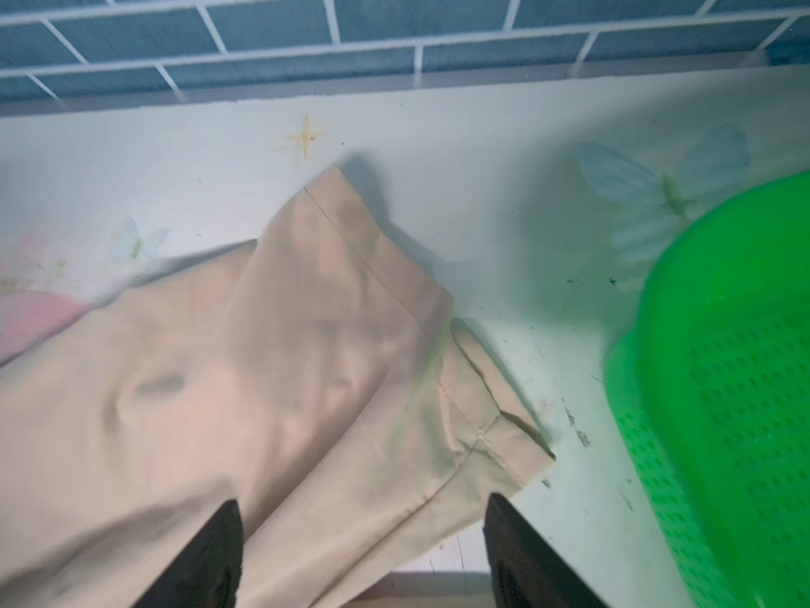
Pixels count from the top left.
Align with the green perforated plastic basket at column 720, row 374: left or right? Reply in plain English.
My answer: right.

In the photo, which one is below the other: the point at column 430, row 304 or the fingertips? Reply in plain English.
In the photo, the fingertips are below the point at column 430, row 304.

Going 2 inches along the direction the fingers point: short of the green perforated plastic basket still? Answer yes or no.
Yes.

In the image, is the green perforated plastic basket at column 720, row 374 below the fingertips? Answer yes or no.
No.

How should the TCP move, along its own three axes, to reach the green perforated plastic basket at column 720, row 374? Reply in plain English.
Go 8.2 inches to the right, 1.1 inches down and 3.7 inches forward.

